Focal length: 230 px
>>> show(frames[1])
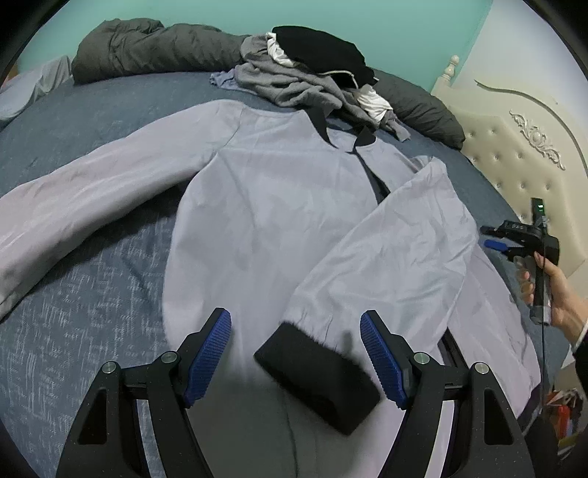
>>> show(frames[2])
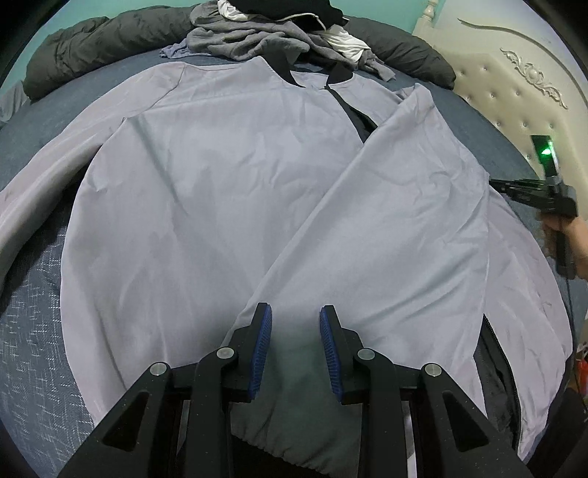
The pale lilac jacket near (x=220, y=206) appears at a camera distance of 127 mm.
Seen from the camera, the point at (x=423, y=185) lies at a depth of 186 mm.
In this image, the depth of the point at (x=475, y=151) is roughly 363 mm.
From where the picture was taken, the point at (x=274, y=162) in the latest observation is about 154 mm away.
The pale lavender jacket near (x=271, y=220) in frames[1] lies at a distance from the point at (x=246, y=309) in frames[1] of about 88 mm.
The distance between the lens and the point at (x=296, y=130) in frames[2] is 177 mm.
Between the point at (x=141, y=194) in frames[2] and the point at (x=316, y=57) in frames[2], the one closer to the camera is the point at (x=141, y=194) in frames[2].
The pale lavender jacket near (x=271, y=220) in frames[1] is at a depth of 203 mm.
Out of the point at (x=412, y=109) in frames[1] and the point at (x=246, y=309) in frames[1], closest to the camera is the point at (x=246, y=309) in frames[1].
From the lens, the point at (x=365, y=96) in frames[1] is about 544 mm away.
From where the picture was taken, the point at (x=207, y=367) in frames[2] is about 67 mm away.
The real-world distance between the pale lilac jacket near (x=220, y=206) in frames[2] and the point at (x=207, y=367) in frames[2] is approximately 91 mm.
